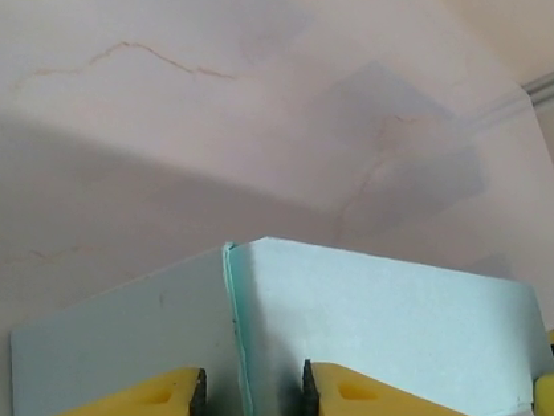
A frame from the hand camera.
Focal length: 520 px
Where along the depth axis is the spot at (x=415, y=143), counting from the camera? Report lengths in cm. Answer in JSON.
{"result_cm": 43.4}

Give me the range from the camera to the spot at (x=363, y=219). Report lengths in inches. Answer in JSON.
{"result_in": 13.1}

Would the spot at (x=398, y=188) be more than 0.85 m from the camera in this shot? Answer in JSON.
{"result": false}

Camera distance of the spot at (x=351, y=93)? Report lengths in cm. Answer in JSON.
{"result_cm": 38.2}

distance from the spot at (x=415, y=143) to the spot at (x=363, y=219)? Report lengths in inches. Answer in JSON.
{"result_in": 5.2}

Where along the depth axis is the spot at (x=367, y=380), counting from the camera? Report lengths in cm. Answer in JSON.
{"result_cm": 8.5}

